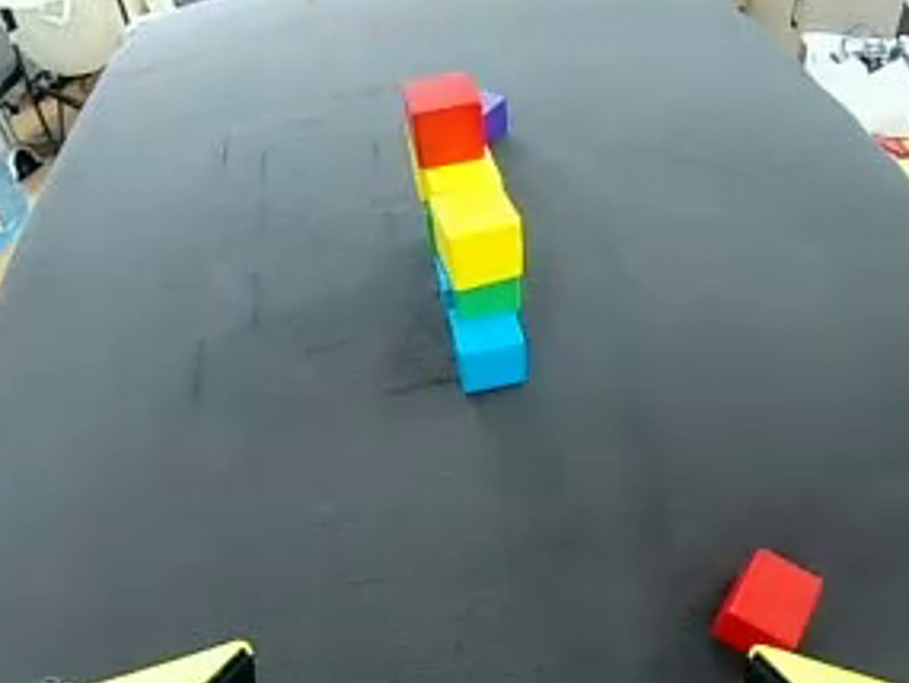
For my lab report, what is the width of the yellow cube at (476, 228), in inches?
Probably around 1.3 inches.

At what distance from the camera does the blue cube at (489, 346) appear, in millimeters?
The depth is 301 millimeters.

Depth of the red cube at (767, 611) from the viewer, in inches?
It's about 8.9 inches away.

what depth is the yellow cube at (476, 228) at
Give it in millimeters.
It's 257 millimeters away.

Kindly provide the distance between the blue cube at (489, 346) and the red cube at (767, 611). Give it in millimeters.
Around 163 millimeters, point to point.

